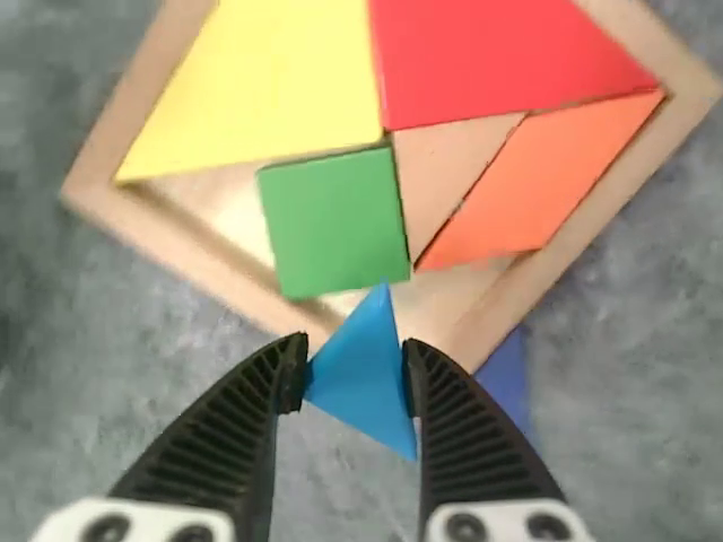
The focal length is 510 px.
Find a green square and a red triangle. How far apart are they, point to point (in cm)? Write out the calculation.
Green square: at (332, 219), depth ≈ 13.6 cm
Red triangle: at (486, 57), depth ≈ 12.4 cm
Offset in the image plane ≈ 5.3 cm
Depth offset = 13.6 - 12.4 = 1.2 cm
Distance = √(offset in the image plane² + depth offset²) = √(5.3² + 1.2²) = 5.4 cm
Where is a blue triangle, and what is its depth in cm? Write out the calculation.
Pixel: (362, 384)
Edges: (307, 386), (402, 371)
Size in pixels = √((402 - 307)² + (386 - 371)²) = 96 px
Actual size ≈ 2.2 cm
Depth = focal length × actual size / size in pixels = 510 × 2.2 / 96 = 11.7 cm
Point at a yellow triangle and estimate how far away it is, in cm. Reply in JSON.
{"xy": [271, 90], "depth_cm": 12.6}
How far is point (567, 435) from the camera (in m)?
0.168
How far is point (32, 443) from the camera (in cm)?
16.9
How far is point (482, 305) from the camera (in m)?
0.148
